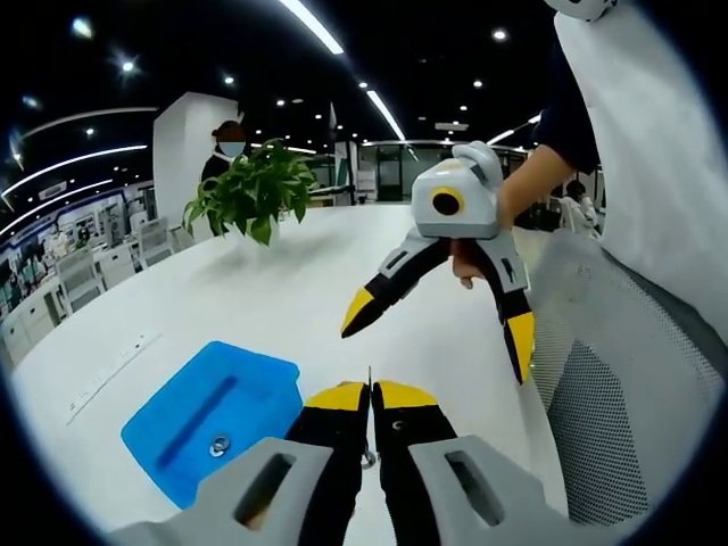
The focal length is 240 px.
Do you think the surface at (224, 350) or the surface at (286, 428) is closer to the camera? Return JSON. -> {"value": "surface at (286, 428)"}
What's the as-the-crow-flies distance from the surface at (476, 80) to the surface at (506, 431) in centimetres? Return JSON. -> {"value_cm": 444.4}
How far is the surface at (476, 80) from where the picture was taken in centimetres? Return JSON. -> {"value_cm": 266.7}
Measure the straight-line distance from the surface at (404, 327) to the surface at (166, 283). Answer in centimetres. Return JSON. -> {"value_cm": 66.9}
